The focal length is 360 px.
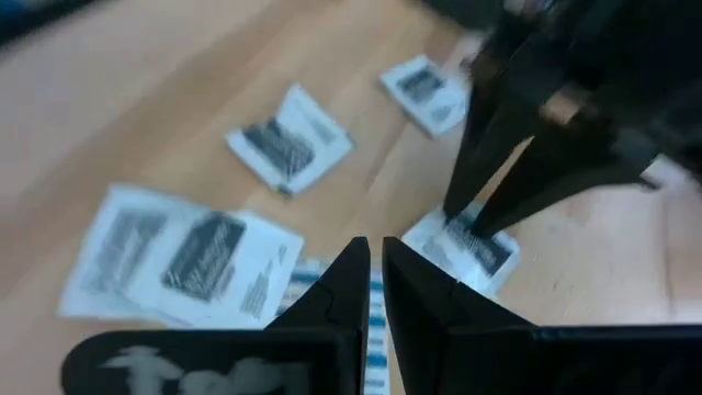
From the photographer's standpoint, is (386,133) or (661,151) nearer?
(661,151)

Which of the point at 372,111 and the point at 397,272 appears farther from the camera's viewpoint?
the point at 372,111

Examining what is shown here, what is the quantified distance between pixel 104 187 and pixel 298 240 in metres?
0.086

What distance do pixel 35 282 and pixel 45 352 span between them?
2.6 cm

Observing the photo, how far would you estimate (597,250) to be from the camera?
0.698 feet

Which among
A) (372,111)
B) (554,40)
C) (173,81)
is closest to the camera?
(554,40)

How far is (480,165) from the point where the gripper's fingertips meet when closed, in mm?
81

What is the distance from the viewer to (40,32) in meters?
0.181

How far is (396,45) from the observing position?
25.8 centimetres

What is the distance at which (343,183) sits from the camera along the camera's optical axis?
0.613 ft

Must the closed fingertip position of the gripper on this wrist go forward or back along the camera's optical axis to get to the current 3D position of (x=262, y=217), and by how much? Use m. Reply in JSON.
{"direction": "forward", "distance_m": 0.056}

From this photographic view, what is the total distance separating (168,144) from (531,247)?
19.9 centimetres

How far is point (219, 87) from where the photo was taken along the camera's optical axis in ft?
0.642

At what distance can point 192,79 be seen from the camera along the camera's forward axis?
0.635ft

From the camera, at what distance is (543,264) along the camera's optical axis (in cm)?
19.7

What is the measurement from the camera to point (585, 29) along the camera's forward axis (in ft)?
0.416

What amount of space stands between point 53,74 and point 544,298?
0.890ft

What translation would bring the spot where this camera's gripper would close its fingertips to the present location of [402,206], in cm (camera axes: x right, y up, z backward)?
(1.7, 1.2, -8.1)

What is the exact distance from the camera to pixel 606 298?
19.7 cm

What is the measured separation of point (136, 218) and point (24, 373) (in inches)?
2.38

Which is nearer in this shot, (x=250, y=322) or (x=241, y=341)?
(x=241, y=341)

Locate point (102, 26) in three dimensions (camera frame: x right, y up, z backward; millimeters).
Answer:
(-136, 92, -194)

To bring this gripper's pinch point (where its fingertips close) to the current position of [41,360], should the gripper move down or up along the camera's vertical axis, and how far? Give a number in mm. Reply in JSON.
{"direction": "down", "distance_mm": 37}

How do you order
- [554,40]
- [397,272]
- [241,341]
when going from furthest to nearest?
[554,40] → [397,272] → [241,341]

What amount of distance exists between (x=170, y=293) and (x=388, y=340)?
91mm

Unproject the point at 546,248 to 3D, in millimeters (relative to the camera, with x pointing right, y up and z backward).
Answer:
(113, -31, -203)

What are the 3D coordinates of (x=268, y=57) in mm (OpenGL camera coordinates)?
(-50, 84, -217)
